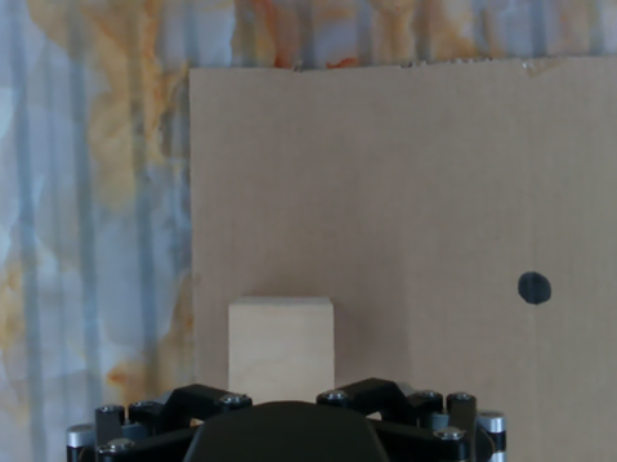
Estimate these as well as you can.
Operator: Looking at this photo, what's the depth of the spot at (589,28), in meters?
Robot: It's roughly 0.412 meters from the lens.
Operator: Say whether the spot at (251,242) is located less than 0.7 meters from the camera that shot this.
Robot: Yes.
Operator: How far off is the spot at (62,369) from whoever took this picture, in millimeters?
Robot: It's about 394 millimeters away.
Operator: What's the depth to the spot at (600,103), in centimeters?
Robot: It's 40.5 centimeters away.
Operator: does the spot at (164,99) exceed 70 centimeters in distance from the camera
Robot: No.
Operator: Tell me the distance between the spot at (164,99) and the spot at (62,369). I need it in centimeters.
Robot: Best guess: 19.9 centimeters.
